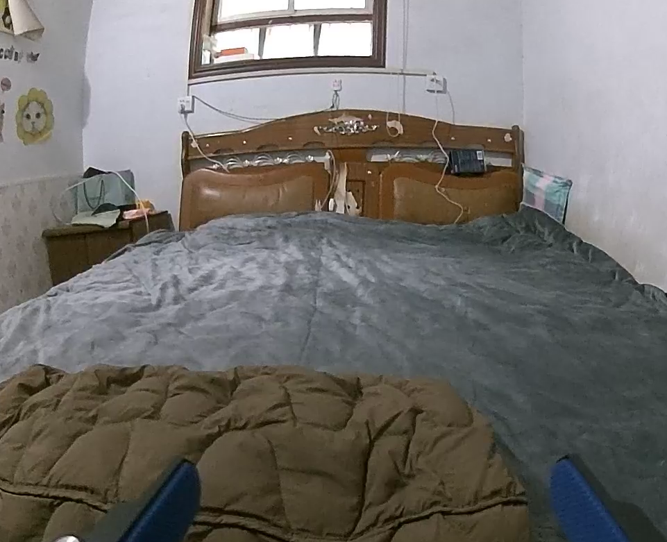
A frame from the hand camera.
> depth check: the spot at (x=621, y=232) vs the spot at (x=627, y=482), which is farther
spot at (x=621, y=232)
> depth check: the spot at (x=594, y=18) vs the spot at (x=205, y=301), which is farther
spot at (x=594, y=18)
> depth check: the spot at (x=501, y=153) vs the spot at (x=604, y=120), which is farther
spot at (x=501, y=153)
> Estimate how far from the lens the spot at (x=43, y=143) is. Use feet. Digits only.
6.3
